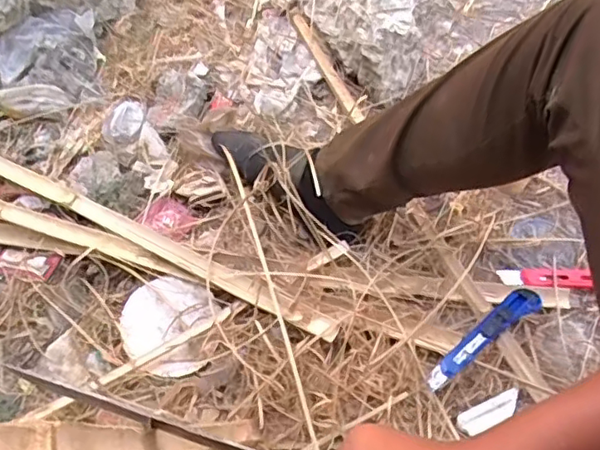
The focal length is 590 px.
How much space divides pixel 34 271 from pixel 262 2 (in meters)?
0.57

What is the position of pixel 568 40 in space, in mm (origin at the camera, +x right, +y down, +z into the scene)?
(208, -143, 447)

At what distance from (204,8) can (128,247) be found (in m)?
0.47

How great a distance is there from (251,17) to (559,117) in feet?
2.21

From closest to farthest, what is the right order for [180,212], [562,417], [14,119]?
1. [562,417]
2. [180,212]
3. [14,119]

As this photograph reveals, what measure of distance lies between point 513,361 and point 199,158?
50.3cm

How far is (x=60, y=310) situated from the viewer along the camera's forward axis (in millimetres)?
752

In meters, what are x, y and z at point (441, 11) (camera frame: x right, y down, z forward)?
(0.240, -0.363, 0.988)

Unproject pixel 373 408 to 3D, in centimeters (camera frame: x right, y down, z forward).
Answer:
(8.4, 20.8, 66.2)

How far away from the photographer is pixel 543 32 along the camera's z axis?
47.1 cm

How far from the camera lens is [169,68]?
36.99 inches

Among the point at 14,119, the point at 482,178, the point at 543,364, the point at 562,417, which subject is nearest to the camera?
the point at 562,417

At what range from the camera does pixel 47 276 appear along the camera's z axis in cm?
77.7

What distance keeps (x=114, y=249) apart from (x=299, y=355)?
0.28 m

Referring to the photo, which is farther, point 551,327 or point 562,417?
point 551,327

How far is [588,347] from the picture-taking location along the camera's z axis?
0.68 m

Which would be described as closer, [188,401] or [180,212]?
[188,401]

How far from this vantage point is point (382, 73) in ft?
2.81

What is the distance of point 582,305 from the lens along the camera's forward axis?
70.9 cm

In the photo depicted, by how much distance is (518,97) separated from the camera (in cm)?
49.9

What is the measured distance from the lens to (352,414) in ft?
2.19

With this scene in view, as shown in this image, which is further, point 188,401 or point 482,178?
point 188,401

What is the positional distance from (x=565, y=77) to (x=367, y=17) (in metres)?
0.45
